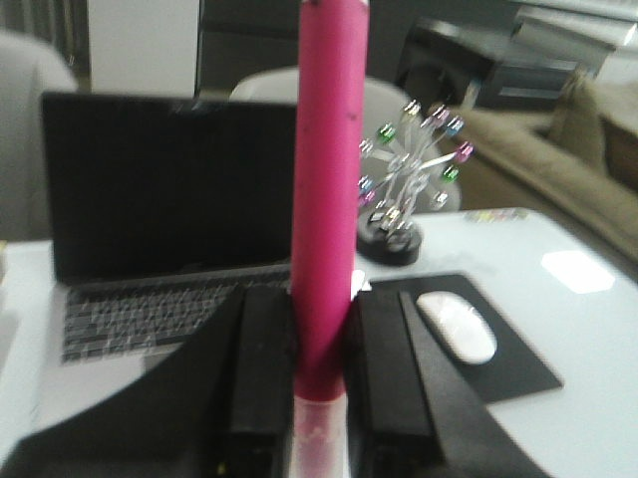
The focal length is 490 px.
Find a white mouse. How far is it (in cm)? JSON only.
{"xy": [457, 323], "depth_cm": 58.6}
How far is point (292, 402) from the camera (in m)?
0.090
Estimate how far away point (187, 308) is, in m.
0.548
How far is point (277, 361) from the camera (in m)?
0.088
